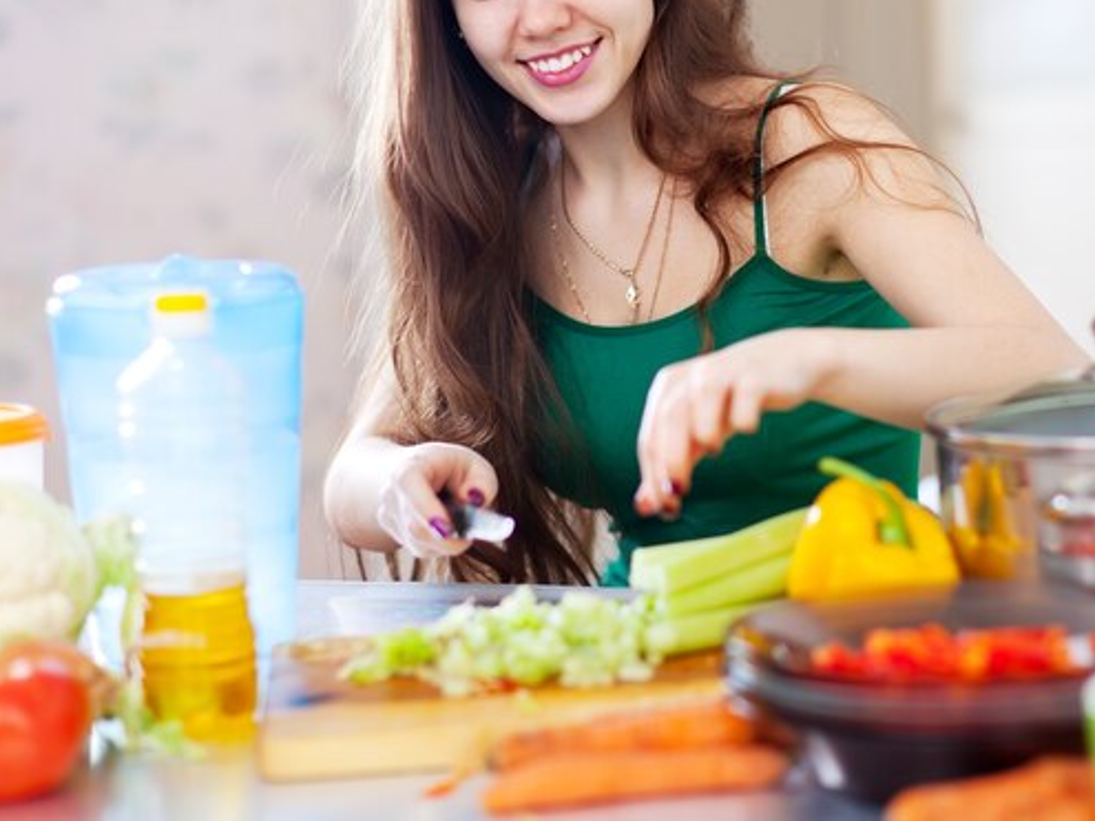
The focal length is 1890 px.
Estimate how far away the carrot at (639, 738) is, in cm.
108.7
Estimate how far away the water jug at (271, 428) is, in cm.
146.3
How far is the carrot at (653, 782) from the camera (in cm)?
104.3
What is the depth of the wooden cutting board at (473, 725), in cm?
115.4
